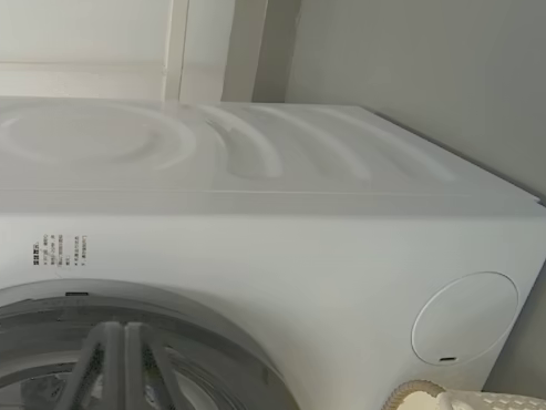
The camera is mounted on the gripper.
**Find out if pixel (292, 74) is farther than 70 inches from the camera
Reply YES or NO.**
NO

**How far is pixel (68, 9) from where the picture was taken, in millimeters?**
1124 millimeters

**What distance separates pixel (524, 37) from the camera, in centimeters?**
64.5 centimeters

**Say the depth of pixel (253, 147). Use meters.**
0.592 meters

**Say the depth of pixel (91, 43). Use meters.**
1.170 meters

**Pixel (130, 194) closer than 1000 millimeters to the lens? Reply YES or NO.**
YES

